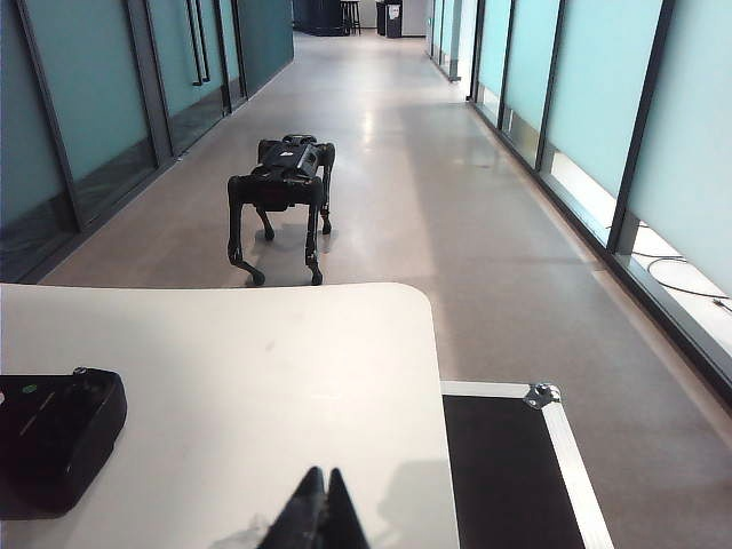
The remote control at (55, 432) nearer to the lens than the robot dog at (286, 183)? (yes/no) Answer: yes
The spot at (689, 472) nearer to the lens than the spot at (271, 86)? (yes/no) Answer: yes
The spot at (591, 309) nearer to the lens than the spot at (343, 216)? (yes/no) Answer: yes
The spot at (376, 494) nearer to the lens than the spot at (507, 95)? (yes/no) Answer: yes
depth from camera for the spot at (22, 56)
Answer in feet. Answer: 6.4 ft
